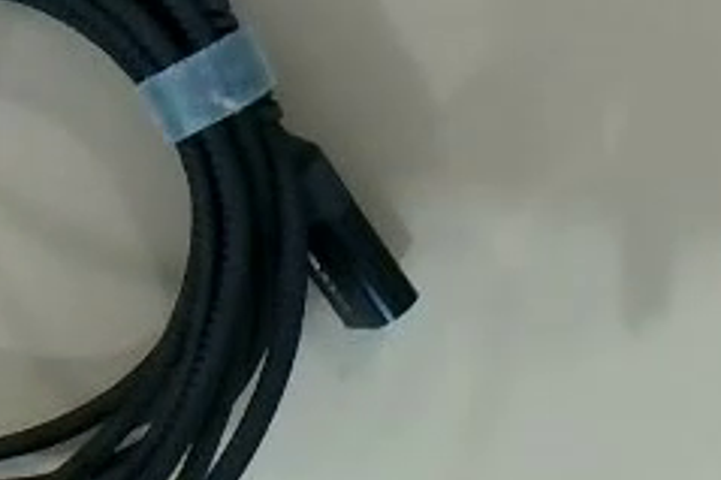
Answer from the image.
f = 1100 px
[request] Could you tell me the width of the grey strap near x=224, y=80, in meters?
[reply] roughly 0.011 meters
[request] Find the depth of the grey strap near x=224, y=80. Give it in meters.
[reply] roughly 0.157 meters
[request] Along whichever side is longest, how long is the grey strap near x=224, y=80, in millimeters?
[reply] roughly 18 millimeters
